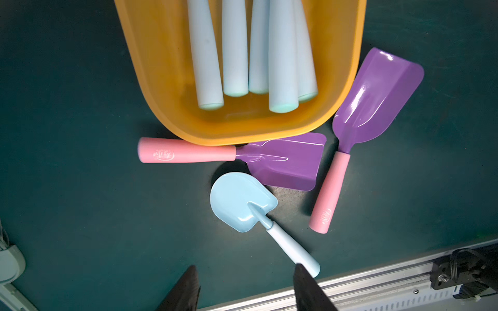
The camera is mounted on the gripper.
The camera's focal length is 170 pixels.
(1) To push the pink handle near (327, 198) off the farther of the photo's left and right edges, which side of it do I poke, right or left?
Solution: right
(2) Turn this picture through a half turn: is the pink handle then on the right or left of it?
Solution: left
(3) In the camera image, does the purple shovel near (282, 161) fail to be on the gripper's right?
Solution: no
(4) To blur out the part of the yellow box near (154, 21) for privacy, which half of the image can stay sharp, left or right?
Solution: right
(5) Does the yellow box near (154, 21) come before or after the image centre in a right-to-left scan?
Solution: after
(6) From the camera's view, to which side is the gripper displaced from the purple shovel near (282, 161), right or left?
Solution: left
